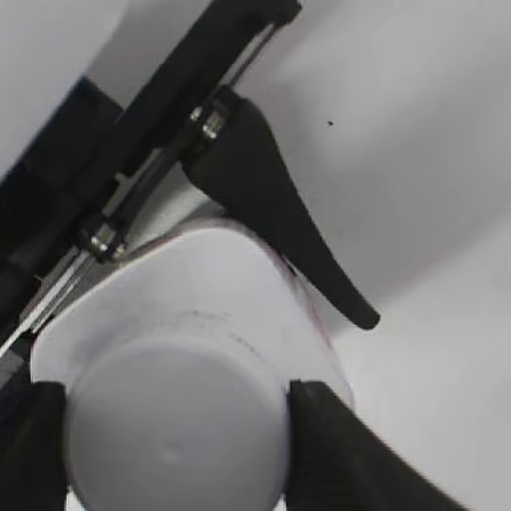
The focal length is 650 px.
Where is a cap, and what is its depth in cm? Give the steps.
Pixel: (172, 459)
Endpoints: (67, 437), (286, 437)
Size in the image = 286 - 67 = 219 px
Physical size ≈ 3.5 cm
Depth = focal length · physical size / size in the image = 650 · 3.5 / 219 = 10.4 cm
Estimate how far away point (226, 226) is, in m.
0.131
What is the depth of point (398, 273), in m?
0.217
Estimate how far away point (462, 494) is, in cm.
22.8
